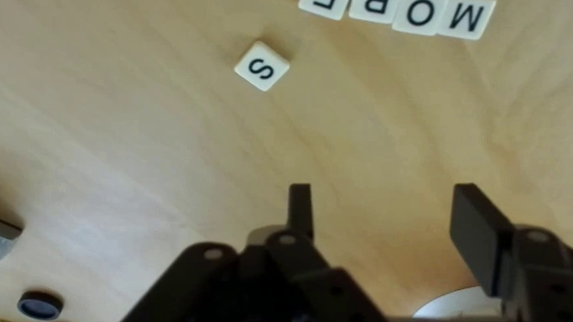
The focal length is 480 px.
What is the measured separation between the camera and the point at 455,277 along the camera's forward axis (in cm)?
32.3

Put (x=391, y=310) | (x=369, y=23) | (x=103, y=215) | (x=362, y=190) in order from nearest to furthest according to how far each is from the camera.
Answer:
1. (x=369, y=23)
2. (x=362, y=190)
3. (x=103, y=215)
4. (x=391, y=310)

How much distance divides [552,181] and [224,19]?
0.635ft

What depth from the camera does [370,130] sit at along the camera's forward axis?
24.0 centimetres

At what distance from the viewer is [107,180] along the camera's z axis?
0.278m

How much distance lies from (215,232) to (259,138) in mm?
87

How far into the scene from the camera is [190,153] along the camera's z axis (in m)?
0.259

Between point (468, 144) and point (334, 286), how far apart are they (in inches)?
6.70

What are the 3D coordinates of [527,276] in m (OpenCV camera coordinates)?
(0.051, 0.024, 0.100)

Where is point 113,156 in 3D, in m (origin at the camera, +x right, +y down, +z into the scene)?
(-0.095, -0.003, 0.264)

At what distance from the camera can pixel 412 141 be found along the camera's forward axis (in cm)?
24.4

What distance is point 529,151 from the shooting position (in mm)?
244

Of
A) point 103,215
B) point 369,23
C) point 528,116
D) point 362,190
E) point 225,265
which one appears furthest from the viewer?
point 103,215

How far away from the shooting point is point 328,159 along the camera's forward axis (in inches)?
10.06

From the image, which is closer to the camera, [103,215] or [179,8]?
[179,8]

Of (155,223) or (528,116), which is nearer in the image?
(528,116)

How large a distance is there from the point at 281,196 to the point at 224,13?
0.116 m

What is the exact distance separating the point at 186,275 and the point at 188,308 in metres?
0.012

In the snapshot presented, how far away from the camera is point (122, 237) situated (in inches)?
12.38

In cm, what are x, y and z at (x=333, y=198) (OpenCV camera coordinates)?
(2.7, 2.2, 27.6)

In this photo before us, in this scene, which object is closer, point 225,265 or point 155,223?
point 225,265

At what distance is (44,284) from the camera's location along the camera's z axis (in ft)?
1.183

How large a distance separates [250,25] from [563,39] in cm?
13.3
